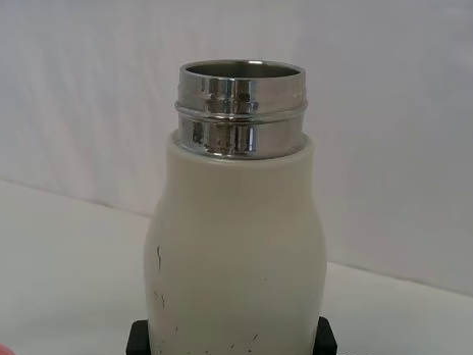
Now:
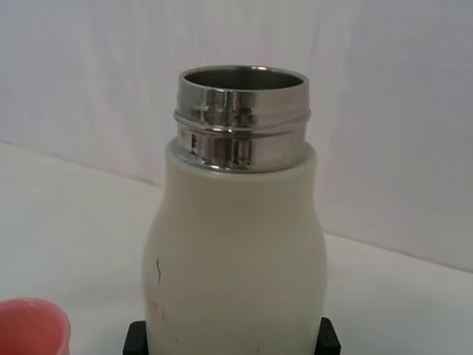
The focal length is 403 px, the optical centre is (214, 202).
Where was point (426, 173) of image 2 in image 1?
[369, 189]
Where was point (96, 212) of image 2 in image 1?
[53, 239]
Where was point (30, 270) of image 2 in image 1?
out of view
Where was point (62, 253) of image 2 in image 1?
[18, 284]
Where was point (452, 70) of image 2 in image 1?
[385, 93]
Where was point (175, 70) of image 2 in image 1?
[127, 95]
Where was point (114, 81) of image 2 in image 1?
[66, 106]
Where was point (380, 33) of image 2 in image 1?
[318, 59]
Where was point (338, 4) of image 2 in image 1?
[278, 32]
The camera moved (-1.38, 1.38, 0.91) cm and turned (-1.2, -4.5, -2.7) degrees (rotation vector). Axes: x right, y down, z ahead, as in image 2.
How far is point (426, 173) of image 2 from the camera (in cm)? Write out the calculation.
Match in image 1: (369, 189)
Lens distortion: small
Without the rotation = (369, 189) rotated by (1.2, 4.5, 2.7) degrees = (407, 188)
Disparity in x = 407 - 426 = -19 px
Pixels from centre = 407 - 214 = 193 px
Depth = (focal length * move right - pixels from centre * move ahead) / disparity = (403 * (-1.38) - 193 * 0.91) / (-19) = (-556.14 - 175.63) / (-19) = -731.77 / (-19) = 38.5 cm
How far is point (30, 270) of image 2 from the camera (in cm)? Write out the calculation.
Match in image 1: out of view, so can't triangulate
Estimated depth ~ 39.7 cm
